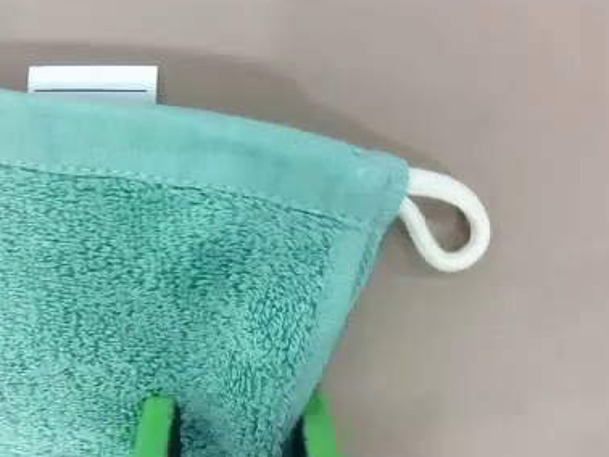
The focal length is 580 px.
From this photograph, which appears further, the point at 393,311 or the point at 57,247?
the point at 393,311

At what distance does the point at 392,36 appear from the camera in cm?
12.5

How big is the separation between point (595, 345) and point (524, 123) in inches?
2.80

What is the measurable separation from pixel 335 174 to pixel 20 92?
7.3 cm

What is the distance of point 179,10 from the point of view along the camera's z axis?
0.119 meters

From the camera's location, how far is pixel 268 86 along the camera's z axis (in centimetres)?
12.6

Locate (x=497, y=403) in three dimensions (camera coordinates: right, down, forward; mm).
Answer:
(57, 50, 158)

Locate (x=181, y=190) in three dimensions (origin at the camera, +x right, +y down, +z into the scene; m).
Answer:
(-0.026, -0.008, 0.124)

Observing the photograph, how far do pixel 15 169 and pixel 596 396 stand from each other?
17.5 centimetres

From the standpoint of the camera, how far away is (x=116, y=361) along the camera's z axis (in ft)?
0.434

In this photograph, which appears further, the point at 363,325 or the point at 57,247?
the point at 363,325

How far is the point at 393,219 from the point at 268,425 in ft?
0.187

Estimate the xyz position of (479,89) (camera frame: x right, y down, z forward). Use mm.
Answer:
(41, -33, 130)

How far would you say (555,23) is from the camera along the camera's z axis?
127mm

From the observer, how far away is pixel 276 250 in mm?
126

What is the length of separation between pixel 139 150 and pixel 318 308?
5.2 centimetres

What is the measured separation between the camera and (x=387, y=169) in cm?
12.3

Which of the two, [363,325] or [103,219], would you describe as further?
[363,325]

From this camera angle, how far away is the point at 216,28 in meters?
0.121

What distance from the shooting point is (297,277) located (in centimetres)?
12.7
